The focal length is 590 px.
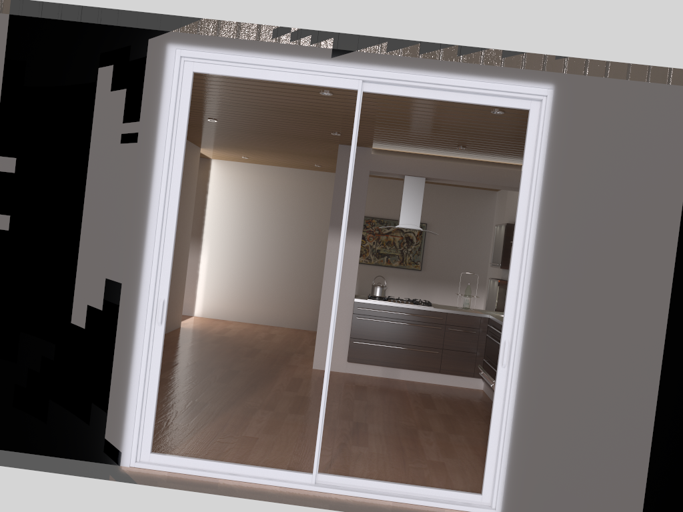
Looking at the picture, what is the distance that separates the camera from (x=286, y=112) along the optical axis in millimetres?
5572

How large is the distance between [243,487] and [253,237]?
6.69 m

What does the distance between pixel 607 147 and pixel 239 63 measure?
2.28 metres

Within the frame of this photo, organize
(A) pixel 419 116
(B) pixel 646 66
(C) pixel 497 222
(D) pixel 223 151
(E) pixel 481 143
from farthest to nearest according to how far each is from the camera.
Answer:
(C) pixel 497 222 → (D) pixel 223 151 → (E) pixel 481 143 → (A) pixel 419 116 → (B) pixel 646 66

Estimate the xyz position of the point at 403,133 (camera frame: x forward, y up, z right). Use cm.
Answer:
(590, 123, 62)

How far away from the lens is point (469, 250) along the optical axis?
390 inches

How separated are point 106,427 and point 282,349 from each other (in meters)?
4.44

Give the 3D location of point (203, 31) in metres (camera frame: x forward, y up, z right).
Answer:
(3.61, 1.37, -0.84)

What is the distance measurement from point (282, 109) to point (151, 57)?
1.93 meters

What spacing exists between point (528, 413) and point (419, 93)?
80.9 inches

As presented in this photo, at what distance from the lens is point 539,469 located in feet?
11.7

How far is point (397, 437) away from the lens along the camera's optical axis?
487 cm

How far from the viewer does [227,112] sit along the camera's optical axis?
19.4 feet

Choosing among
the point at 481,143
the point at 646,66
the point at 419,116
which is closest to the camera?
the point at 646,66

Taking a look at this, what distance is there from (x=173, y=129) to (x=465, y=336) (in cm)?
447

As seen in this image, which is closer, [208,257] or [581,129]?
[581,129]

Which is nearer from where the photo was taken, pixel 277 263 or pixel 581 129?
pixel 581 129

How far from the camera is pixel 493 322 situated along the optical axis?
6.66 metres

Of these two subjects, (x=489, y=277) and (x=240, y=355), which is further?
(x=489, y=277)

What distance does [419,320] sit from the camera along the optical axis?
6.96m

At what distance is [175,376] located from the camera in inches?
236

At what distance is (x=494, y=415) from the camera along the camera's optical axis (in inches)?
143

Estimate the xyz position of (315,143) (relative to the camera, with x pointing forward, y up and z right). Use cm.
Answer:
(718, 136, -31)
